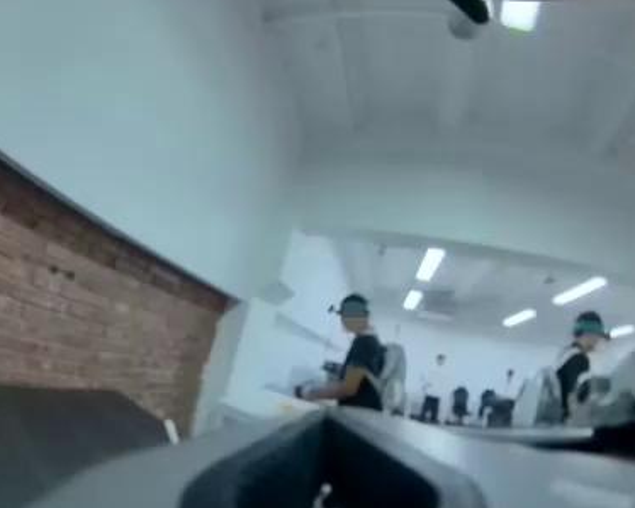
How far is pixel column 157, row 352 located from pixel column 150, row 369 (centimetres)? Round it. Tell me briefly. Around 10cm, point to point.
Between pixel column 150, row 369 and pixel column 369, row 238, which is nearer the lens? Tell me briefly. Looks like pixel column 150, row 369.
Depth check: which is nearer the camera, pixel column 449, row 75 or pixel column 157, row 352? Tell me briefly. Pixel column 157, row 352 is closest.
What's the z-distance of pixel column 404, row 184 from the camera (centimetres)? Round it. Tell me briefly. It's 196cm away.
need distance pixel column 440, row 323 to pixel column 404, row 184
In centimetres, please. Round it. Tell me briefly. Around 499cm, point to point.
